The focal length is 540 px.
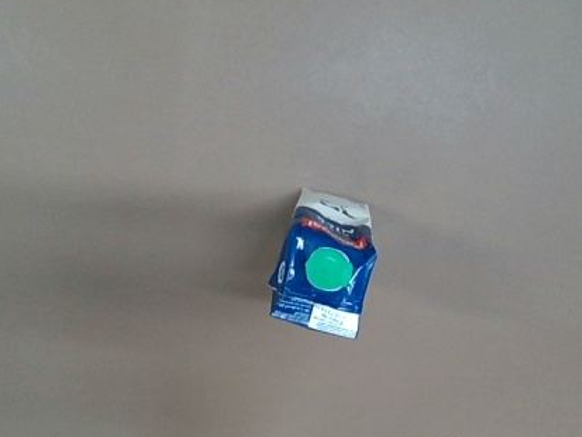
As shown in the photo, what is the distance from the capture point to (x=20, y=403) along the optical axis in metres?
0.651

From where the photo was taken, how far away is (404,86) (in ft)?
1.880

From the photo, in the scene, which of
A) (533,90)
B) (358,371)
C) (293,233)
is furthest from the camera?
(358,371)

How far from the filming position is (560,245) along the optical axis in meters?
0.591

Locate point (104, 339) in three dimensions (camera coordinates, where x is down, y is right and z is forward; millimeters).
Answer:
(141, -218, 633)

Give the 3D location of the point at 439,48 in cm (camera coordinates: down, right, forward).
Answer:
(-17.5, 15.4, 56.5)

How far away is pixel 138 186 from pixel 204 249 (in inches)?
3.90

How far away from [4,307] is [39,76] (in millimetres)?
264

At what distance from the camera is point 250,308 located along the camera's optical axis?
620 millimetres

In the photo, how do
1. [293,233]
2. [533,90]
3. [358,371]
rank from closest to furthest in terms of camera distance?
[293,233]
[533,90]
[358,371]

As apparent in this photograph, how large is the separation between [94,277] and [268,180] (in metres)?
0.228

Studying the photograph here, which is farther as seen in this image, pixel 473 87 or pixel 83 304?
pixel 83 304

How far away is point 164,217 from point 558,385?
1.634ft

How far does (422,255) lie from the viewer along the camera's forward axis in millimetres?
601

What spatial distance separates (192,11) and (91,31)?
0.352 feet

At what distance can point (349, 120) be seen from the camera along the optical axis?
0.581 metres

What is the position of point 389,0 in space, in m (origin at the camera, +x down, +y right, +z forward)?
(-0.220, 0.100, 0.561)

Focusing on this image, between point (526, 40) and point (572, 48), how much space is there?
49 millimetres

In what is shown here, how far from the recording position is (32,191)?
609 millimetres

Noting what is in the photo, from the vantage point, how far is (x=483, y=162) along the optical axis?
0.581m

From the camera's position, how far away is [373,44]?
56.8 centimetres
